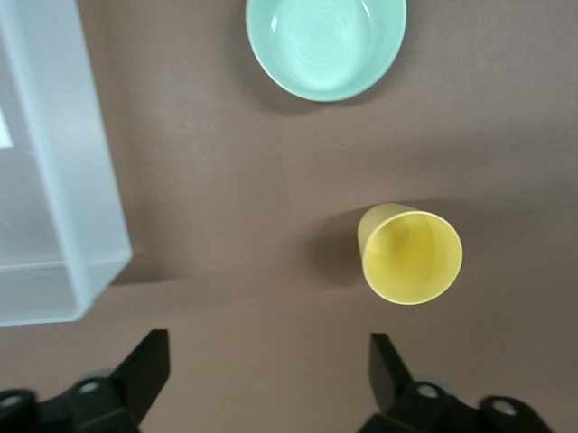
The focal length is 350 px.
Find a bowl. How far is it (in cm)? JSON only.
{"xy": [326, 50], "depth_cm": 30.2}
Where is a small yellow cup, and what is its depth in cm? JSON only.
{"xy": [410, 248], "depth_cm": 32.9}
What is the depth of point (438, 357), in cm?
37.5
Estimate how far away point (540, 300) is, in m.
0.359
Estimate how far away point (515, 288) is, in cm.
35.6
